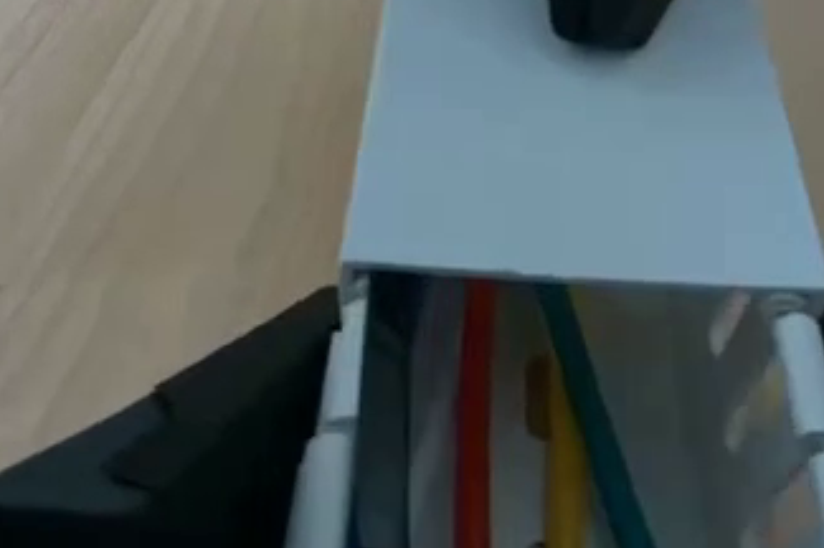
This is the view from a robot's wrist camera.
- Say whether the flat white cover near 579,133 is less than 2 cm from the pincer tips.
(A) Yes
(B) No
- B
